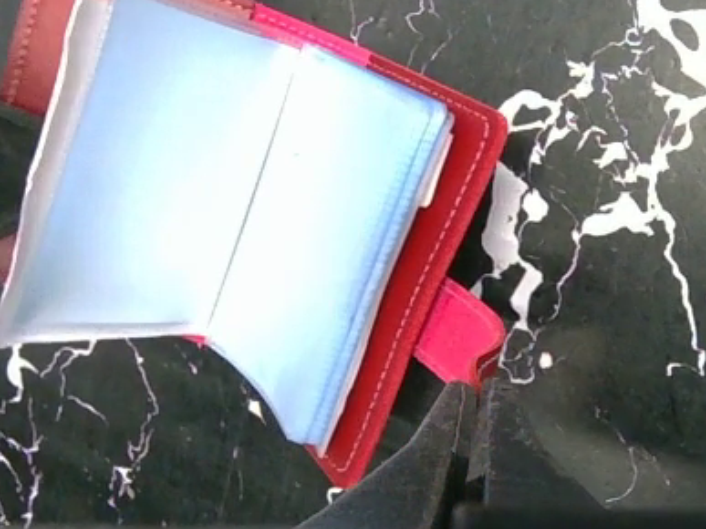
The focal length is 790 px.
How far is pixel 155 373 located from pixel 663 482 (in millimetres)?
169

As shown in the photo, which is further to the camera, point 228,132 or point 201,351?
point 201,351

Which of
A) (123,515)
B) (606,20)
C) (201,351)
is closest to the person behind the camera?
(606,20)

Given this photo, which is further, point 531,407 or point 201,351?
point 201,351

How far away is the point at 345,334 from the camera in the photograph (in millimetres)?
184

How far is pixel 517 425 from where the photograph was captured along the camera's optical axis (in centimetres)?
11.3

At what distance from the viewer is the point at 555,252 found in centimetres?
21.3

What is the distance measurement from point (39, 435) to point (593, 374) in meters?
0.20

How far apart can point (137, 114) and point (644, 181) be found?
0.12 m

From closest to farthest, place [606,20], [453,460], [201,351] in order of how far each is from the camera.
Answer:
[453,460] → [606,20] → [201,351]

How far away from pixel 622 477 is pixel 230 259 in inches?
4.70

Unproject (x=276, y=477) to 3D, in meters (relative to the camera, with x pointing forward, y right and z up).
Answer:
(0.262, -0.024, -0.069)

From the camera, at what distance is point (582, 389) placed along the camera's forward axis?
212 mm

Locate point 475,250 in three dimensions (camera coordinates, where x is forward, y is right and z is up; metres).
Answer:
(0.224, 0.035, 0.004)

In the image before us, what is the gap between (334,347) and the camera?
0.613 ft

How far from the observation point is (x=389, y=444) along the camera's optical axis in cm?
24.1

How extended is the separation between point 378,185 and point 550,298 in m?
0.07

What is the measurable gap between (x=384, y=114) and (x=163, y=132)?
0.05 meters

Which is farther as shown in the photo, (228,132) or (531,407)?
(531,407)

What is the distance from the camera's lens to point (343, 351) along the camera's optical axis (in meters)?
0.19

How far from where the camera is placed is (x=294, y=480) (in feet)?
0.85

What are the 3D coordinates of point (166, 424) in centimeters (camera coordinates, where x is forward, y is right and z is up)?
(28.0, -6.0, -5.4)

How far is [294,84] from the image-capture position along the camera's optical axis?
0.599 ft
